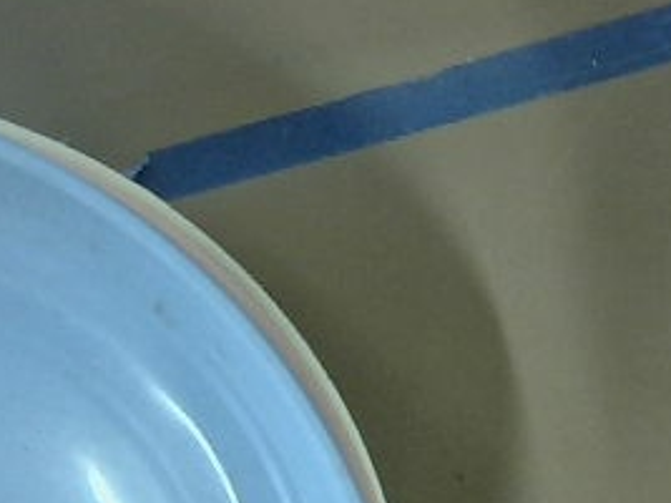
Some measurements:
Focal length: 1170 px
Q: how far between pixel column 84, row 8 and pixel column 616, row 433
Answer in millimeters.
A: 131 millimeters
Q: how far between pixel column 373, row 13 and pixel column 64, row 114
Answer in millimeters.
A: 63 millimeters
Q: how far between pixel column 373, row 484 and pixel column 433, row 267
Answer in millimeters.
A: 43 millimeters
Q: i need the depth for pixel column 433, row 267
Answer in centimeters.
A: 22.6 centimeters
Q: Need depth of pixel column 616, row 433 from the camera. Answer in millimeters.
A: 225 millimeters
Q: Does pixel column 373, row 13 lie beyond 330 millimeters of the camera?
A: no
